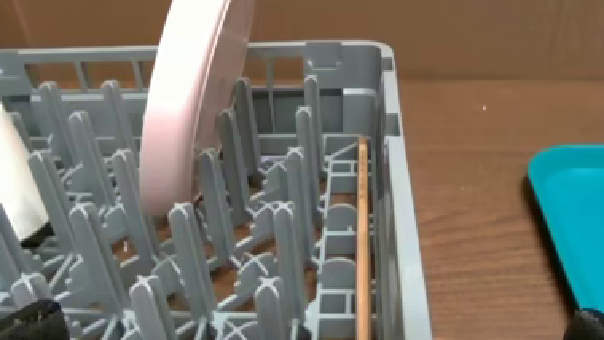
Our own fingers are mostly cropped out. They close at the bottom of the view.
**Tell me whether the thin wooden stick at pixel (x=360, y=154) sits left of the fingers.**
nope

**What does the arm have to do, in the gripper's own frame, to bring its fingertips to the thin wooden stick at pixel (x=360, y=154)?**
right 34 millimetres, down 117 millimetres, forward 302 millimetres

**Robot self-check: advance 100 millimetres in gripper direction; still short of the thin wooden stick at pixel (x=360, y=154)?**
yep

